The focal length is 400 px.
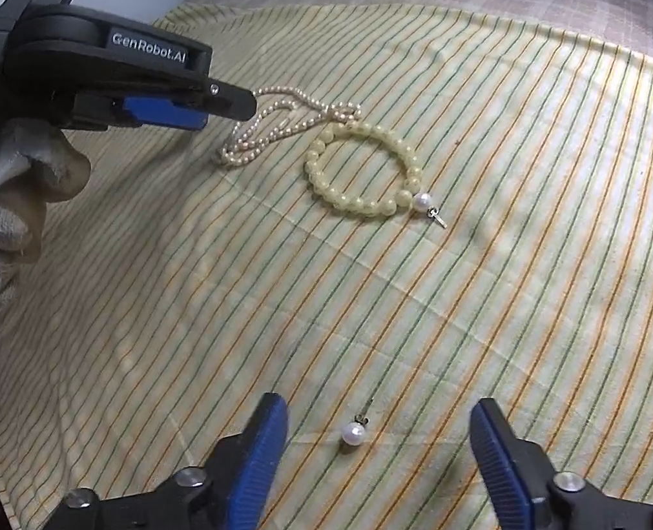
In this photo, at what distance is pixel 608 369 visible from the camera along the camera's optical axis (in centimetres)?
11.4

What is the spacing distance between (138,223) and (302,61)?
0.15 metres

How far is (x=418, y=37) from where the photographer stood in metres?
0.23

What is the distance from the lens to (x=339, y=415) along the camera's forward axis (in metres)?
0.14

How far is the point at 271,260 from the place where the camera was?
0.599 ft

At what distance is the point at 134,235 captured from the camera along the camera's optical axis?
223mm

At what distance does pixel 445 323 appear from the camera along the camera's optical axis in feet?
0.47

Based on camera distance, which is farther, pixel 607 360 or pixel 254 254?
pixel 254 254

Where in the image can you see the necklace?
(273,120)

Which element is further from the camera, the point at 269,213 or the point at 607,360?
the point at 269,213

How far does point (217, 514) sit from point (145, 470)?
0.403 feet

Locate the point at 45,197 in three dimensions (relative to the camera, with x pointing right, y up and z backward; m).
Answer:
(-0.126, 0.032, -0.143)

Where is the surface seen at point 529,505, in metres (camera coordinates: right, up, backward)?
(0.035, -0.043, -0.054)

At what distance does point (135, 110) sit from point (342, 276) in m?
0.16

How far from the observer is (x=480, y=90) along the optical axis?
19.4cm

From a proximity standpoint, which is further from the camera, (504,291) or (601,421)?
(504,291)

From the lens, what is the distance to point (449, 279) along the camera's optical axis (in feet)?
0.49

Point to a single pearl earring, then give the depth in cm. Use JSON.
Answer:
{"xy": [354, 433], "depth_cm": 13.1}

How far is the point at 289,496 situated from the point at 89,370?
0.453 feet
